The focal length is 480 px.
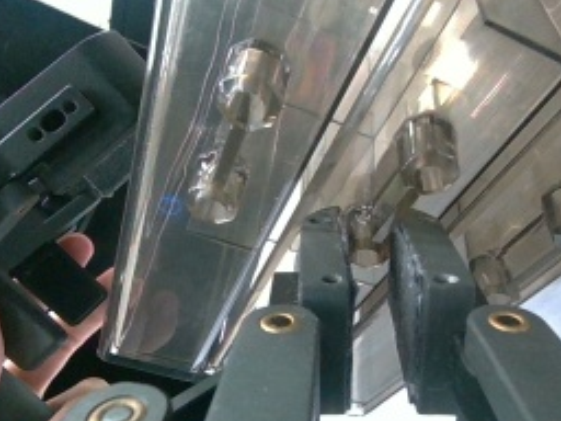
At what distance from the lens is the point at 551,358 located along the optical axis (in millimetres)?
57

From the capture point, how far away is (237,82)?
73mm

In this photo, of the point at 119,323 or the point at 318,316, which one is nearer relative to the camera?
the point at 318,316

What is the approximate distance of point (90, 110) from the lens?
121mm

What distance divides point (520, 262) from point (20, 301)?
0.391 ft

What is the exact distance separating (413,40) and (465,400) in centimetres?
5.7

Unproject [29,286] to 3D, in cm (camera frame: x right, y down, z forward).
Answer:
(-8.9, 2.7, 18.0)

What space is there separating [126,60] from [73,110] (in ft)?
0.061

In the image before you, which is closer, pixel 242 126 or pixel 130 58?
pixel 242 126

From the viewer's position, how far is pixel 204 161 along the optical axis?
0.308ft

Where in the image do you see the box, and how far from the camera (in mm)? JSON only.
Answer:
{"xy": [198, 183], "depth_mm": 94}

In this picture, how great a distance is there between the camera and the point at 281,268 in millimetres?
103

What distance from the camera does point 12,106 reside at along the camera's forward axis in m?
0.121

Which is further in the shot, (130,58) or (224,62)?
(130,58)

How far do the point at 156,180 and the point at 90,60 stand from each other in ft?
0.141

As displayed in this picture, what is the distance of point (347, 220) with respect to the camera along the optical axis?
0.091 m

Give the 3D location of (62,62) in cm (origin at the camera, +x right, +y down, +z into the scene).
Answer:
(-5.2, -3.6, 12.2)

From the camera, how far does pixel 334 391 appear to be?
7.6 centimetres

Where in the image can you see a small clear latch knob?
(367, 231)
